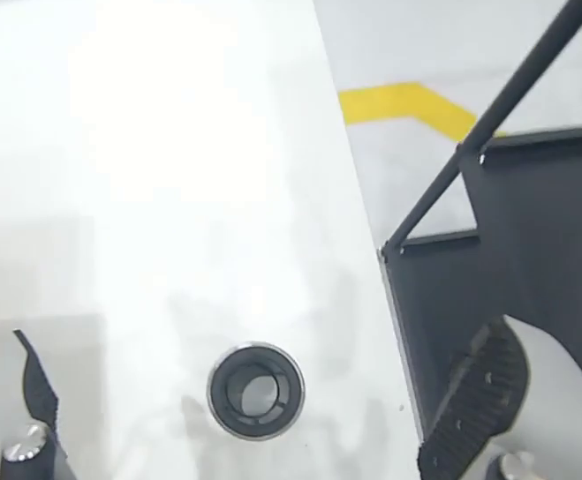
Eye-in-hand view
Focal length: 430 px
1. Tell me the distance from the camera to the spot at (402, 50).
(1) 1.221 m (2) 0.364 m (3) 2.238 m (4) 0.667 m
(1)
2. what depth is the table near (160, 125) at
(1) 1.526 m (2) 0.716 m (3) 0.336 m
(3)
3. Now find how far the spot at (359, 83) is from the spot at (402, 50).
(1) 0.228 m (2) 0.160 m (3) 0.459 m (4) 0.323 m
(2)
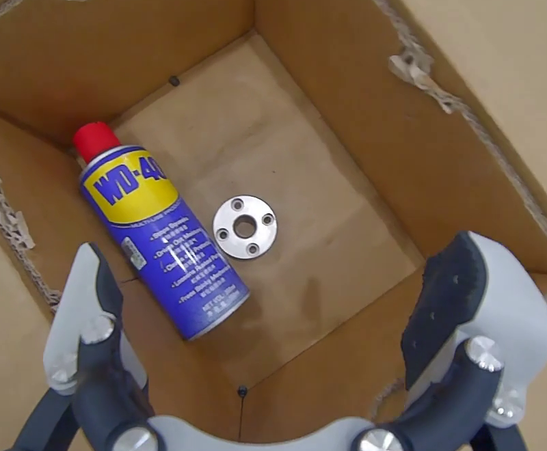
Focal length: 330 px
4. Tell me the distance from the camera to the red cap near (96, 141).
(1) 0.546 m (2) 0.265 m (3) 0.381 m (4) 0.784 m
(2)
5. what depth is the open cardboard box near (461, 52) at
(1) 0.162 m (2) 0.487 m (3) 0.280 m
(1)
6. Now find how far the red cap near (96, 141) is from the open cardboard box near (461, 52).
(1) 0.522 m (2) 0.132 m (3) 0.263 m (4) 1.038 m
(3)
